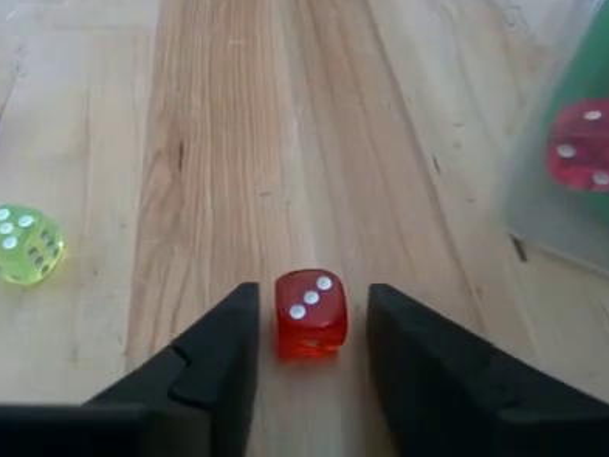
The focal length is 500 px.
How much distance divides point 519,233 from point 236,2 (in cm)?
12.6

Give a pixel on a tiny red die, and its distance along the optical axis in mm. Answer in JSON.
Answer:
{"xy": [312, 313], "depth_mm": 100}

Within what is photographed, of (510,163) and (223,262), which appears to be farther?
(510,163)

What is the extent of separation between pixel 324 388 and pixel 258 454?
0.019 meters

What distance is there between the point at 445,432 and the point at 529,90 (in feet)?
0.407

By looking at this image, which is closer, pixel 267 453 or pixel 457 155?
pixel 267 453

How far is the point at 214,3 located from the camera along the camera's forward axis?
18.0 cm

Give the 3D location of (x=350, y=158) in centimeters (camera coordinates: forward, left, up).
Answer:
(14.1, -1.3, 1.9)

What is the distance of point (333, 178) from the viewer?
0.137 meters

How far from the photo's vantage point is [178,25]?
6.78 inches

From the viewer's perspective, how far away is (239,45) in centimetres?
16.7

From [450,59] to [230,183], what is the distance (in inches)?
3.42

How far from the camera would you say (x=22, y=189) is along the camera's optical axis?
0.129m

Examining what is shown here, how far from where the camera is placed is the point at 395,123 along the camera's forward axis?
0.490ft

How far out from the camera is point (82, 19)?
17.2cm

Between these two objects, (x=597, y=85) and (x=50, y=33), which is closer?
(x=597, y=85)

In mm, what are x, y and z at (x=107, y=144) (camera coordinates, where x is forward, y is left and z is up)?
(139, 56, 24)

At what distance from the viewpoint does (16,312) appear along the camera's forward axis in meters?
0.110
